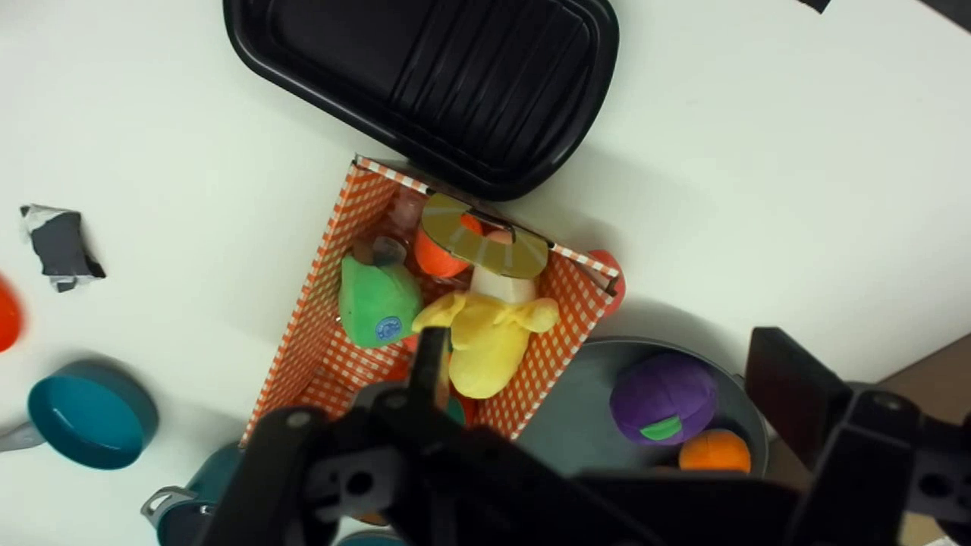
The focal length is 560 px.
> To grasp the green pear plush, what opening width is needed?
Around 2.3 in, I'd say.
> I want to know how far the green pear plush is from the camera.
That's 15.0 in.
